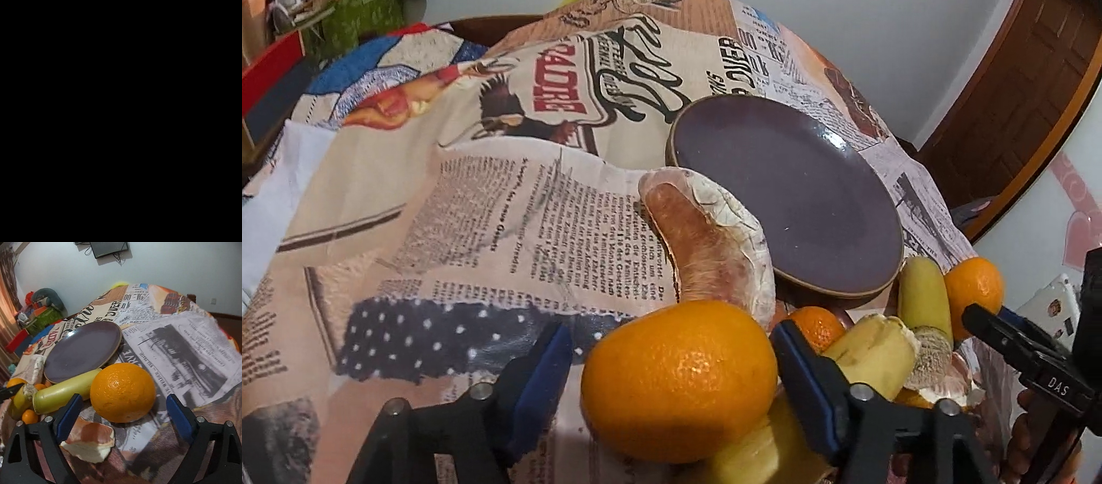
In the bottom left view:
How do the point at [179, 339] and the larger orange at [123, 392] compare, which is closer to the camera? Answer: the larger orange at [123, 392]
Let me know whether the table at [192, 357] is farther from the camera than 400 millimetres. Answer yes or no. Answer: no
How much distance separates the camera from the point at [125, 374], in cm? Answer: 10.0 centimetres
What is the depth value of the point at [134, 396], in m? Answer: 0.093 metres
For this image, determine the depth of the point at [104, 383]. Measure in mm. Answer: 100 millimetres
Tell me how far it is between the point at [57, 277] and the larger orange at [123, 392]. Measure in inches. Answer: 72.4 inches
